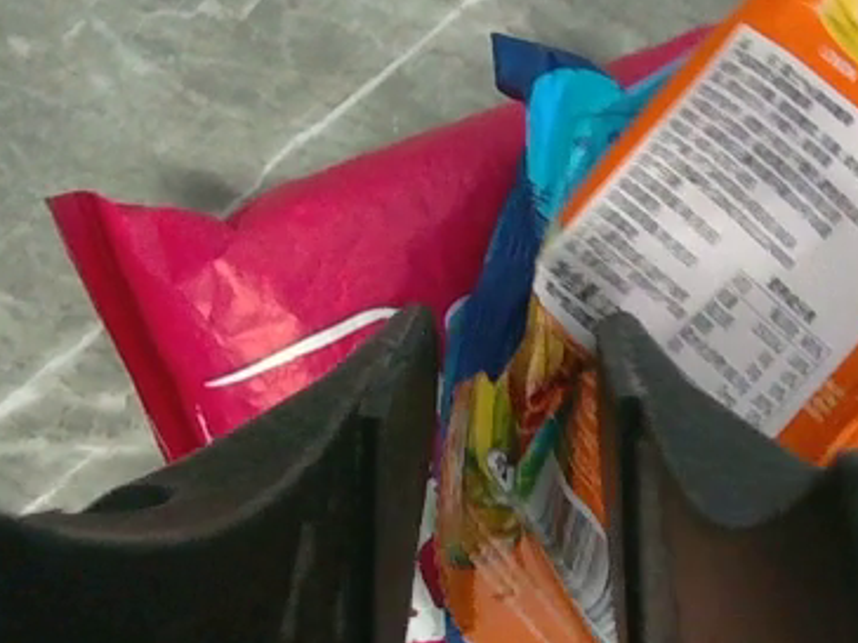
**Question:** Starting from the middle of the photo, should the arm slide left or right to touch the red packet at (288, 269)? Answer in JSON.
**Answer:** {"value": "left"}

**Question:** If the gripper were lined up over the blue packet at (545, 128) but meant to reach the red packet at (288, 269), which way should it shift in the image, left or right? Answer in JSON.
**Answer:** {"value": "left"}

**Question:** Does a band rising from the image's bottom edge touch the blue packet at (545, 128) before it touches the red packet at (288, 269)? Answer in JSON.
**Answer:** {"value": "no"}

